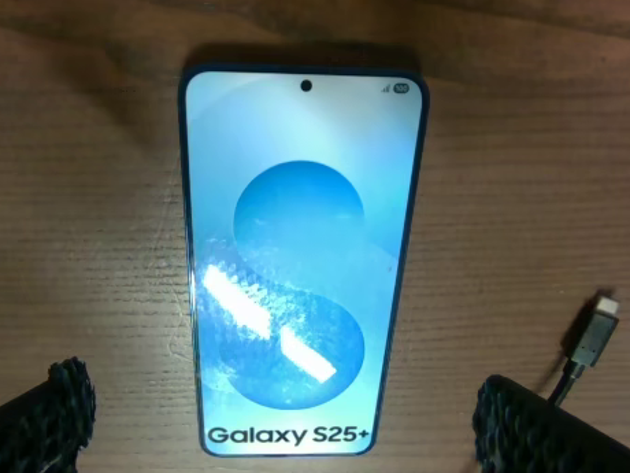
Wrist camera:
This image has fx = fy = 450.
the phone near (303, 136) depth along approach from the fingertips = 0.07 m
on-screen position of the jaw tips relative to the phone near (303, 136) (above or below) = Below
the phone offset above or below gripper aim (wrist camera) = Up by 0.04 m
